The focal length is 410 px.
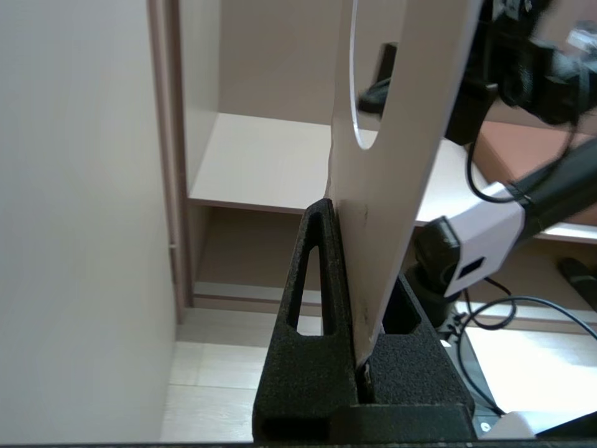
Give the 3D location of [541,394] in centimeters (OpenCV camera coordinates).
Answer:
(67.7, 47.5, 111.1)

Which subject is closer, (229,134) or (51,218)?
(51,218)

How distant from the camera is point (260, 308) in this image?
121.2 centimetres

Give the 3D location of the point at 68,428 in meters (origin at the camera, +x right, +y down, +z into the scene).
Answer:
(-0.238, 0.211, 0.412)

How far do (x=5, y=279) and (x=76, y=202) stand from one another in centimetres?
13.6

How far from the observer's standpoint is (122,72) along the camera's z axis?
56.4cm

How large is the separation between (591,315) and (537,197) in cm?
109.4

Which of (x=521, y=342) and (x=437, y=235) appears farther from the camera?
(x=521, y=342)

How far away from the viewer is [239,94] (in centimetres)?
131.2

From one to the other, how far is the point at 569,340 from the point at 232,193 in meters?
1.173

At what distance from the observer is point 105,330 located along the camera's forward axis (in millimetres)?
516

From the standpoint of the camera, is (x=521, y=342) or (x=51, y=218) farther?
(x=521, y=342)

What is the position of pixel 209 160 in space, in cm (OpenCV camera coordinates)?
(-24.8, -17.4, 112.3)

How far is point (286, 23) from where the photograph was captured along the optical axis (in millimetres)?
1187

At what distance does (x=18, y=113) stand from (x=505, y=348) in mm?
1315

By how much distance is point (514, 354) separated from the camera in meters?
1.201

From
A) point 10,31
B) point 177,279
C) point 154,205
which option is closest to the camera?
point 10,31

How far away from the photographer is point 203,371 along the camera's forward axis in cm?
104.6

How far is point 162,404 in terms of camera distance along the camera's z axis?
36.03 inches

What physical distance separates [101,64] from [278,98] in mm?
891

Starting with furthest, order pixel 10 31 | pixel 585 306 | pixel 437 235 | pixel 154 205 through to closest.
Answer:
pixel 585 306
pixel 154 205
pixel 437 235
pixel 10 31

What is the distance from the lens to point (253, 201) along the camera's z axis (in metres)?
1.028

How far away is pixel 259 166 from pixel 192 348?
0.533m
